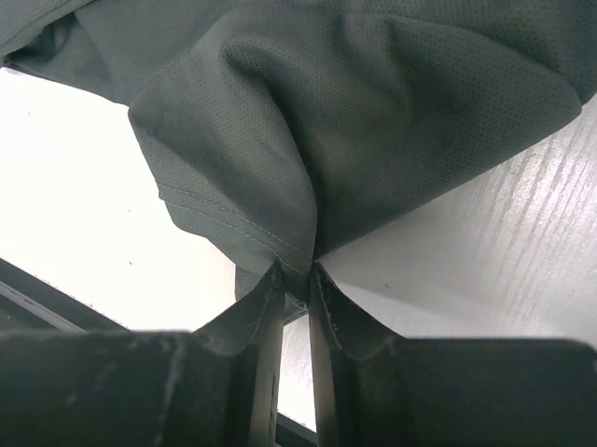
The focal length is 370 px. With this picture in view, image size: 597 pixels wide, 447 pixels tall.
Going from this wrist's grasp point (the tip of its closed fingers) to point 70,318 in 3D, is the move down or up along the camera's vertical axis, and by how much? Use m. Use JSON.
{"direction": "down", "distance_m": 0.042}

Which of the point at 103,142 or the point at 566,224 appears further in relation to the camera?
the point at 103,142

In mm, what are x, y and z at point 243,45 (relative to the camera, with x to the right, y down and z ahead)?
(-19, -62, 125)

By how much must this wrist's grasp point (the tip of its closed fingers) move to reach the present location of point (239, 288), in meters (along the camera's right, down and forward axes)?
(-0.026, 0.011, 0.017)

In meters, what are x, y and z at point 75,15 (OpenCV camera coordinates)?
(-0.105, -0.098, 0.171)

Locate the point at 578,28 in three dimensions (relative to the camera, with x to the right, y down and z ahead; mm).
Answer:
(76, -53, 99)

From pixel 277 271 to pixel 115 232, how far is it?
0.362ft

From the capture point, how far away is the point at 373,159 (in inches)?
4.97

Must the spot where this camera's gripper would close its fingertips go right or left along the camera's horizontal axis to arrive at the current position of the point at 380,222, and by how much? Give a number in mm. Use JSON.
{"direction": "right", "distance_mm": 31}

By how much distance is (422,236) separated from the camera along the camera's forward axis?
135 millimetres

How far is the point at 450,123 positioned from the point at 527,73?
0.077 feet

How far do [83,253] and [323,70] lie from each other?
171mm

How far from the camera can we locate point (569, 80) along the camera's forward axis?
0.103m

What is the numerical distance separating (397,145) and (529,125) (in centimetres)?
3.8

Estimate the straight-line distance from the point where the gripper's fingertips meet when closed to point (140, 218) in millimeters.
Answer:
91

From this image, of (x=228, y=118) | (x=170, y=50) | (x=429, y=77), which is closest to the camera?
(x=429, y=77)

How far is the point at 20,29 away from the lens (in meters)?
0.173

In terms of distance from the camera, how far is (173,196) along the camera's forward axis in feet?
0.520

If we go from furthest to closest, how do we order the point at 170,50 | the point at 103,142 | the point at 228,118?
the point at 103,142 > the point at 170,50 > the point at 228,118

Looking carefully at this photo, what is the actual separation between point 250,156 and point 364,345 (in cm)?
8.8

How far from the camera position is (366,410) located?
4.6 cm

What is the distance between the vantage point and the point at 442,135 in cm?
11.6

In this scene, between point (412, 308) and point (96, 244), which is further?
point (96, 244)

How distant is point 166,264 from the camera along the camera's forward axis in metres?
0.186

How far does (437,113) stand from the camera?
115 millimetres

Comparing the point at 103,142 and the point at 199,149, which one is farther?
the point at 103,142

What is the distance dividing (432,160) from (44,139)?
0.205 m
